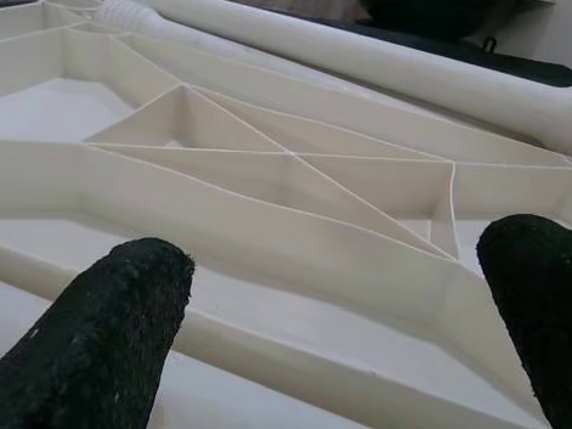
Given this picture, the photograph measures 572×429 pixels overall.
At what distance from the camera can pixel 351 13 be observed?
115.0cm

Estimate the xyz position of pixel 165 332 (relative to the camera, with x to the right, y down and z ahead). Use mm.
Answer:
(-22, 21, 90)

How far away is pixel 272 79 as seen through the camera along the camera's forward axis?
35.3cm

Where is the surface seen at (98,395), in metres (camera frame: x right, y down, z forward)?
(-0.024, 0.023, 0.065)

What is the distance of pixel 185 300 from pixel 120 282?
27 millimetres

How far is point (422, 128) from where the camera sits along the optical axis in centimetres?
33.9

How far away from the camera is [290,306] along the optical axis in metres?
0.18

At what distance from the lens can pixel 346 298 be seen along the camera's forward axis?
7.59 inches

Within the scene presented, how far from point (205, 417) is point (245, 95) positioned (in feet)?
0.91

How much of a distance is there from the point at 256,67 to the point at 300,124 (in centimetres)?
6.9

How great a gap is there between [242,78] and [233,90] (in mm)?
11

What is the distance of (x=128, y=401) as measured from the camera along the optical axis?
73 millimetres

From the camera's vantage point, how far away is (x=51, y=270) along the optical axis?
15.5cm

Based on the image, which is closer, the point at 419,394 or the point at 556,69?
the point at 419,394

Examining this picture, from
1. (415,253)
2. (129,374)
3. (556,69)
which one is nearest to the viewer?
(129,374)

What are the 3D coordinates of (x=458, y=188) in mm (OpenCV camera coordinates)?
(101, -15, 284)

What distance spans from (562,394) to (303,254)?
0.12m

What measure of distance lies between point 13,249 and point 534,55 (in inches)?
38.74

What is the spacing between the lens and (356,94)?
0.36 metres

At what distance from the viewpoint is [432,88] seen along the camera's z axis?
1.178 feet

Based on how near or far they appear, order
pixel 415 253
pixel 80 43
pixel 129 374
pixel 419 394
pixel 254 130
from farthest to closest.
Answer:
pixel 80 43 > pixel 254 130 > pixel 415 253 > pixel 419 394 > pixel 129 374

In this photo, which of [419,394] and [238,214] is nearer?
[419,394]

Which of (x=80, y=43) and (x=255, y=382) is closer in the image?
(x=255, y=382)
